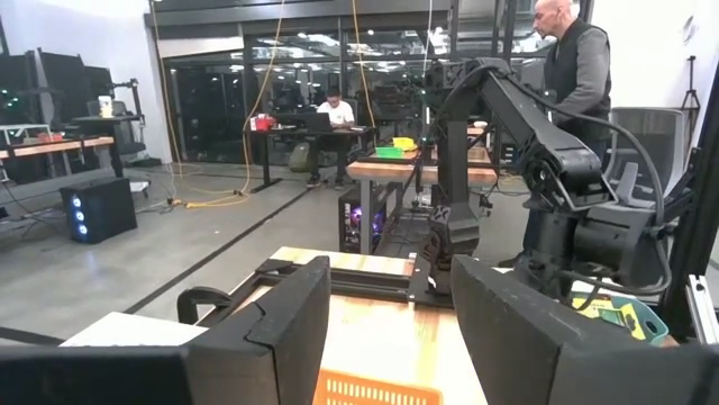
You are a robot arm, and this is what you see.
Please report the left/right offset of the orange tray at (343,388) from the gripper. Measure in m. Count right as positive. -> -0.033
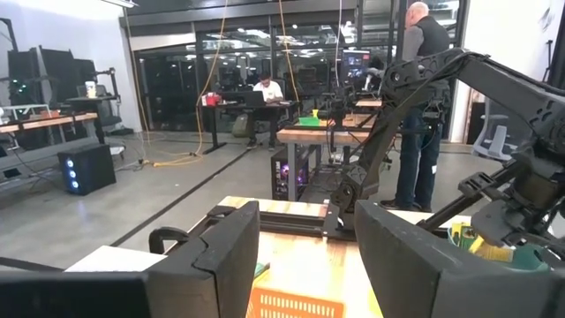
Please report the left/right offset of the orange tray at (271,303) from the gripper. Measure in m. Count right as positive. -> -0.032
